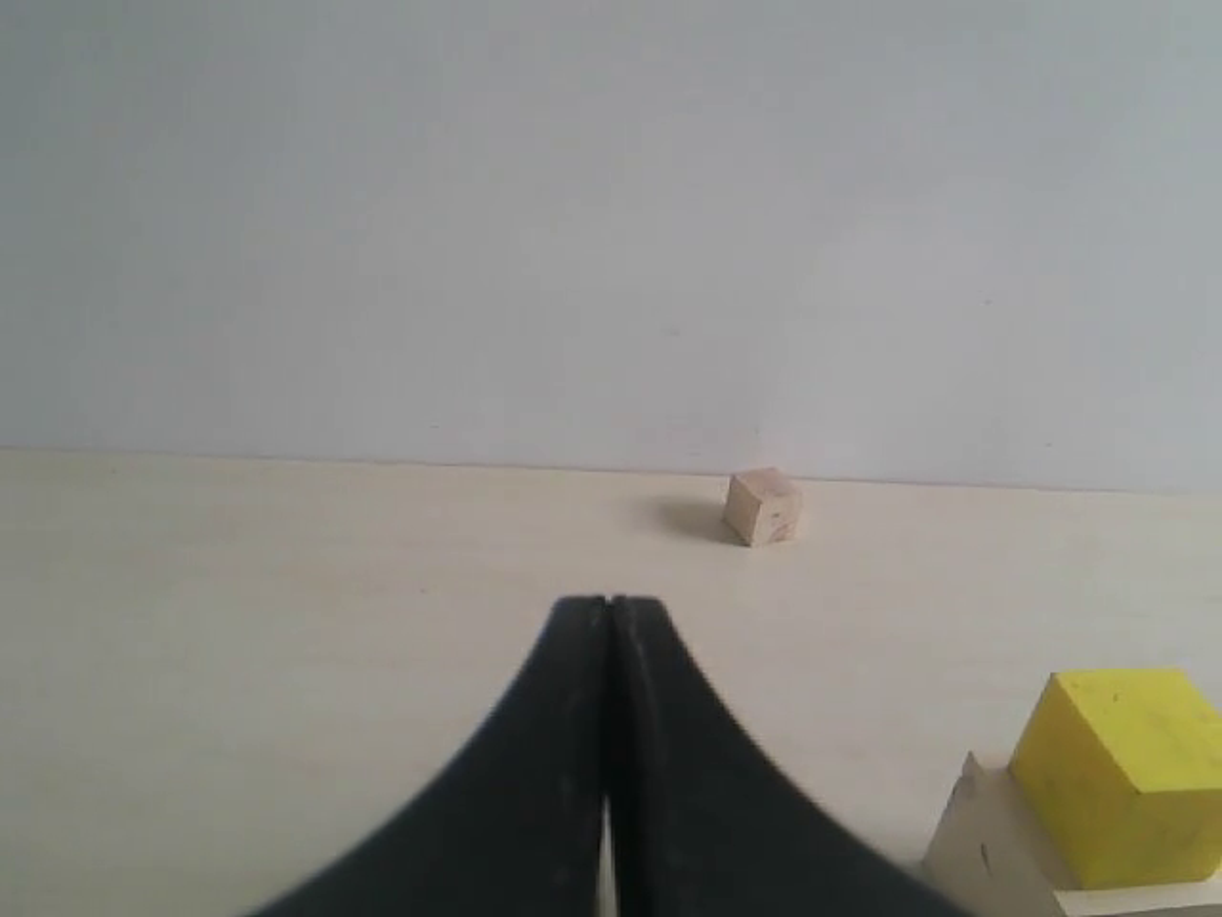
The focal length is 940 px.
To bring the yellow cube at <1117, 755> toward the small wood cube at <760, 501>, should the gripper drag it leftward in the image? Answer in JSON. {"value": "yes"}
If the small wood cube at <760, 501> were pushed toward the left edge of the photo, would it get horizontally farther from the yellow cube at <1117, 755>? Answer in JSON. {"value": "yes"}
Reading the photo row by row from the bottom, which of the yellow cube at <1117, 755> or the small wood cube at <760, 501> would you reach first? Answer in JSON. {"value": "the yellow cube"}
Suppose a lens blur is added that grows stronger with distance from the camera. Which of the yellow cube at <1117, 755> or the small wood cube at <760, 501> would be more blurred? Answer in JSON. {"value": "the small wood cube"}
